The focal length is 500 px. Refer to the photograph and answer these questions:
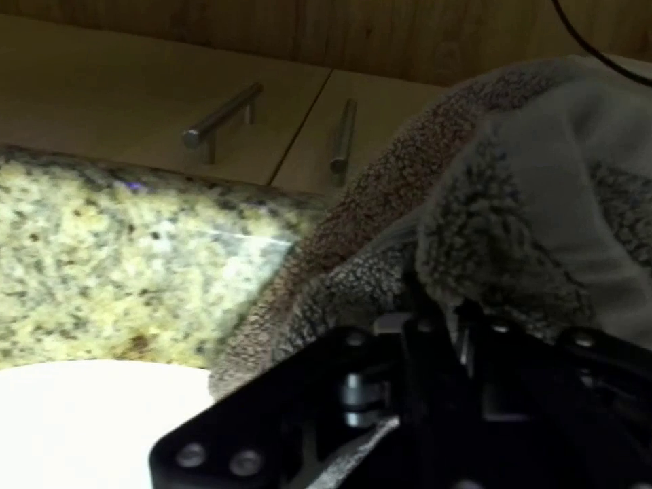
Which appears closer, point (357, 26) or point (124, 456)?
point (124, 456)

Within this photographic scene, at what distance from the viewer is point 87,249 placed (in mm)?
241

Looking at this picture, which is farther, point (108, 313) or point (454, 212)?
point (108, 313)

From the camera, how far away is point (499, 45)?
3.518 ft

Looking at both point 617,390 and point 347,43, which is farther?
point 347,43

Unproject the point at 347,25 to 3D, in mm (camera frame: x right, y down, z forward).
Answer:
(47, -474, 1079)

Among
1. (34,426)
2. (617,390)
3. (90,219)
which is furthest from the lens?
(34,426)

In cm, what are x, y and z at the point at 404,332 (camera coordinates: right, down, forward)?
(2.0, 2.2, 12.6)

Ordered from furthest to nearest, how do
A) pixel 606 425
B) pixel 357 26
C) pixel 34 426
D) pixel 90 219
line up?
pixel 357 26
pixel 34 426
pixel 90 219
pixel 606 425

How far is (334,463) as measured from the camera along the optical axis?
0.113 meters

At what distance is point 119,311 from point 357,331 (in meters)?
0.176

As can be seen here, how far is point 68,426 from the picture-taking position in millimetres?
294

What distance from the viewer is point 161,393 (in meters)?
0.277

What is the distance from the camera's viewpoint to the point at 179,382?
0.894 ft

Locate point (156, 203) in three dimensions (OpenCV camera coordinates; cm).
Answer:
(-7.6, -1.9, 22.9)

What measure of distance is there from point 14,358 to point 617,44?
1.268m

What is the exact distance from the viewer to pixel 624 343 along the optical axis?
0.115 meters

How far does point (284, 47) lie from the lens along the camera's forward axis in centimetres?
109.8

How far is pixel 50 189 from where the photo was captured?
0.230m

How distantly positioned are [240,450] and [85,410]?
0.241 m

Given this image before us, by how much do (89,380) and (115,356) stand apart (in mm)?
24

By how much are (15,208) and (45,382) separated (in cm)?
10.4

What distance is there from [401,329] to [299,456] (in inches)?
1.65
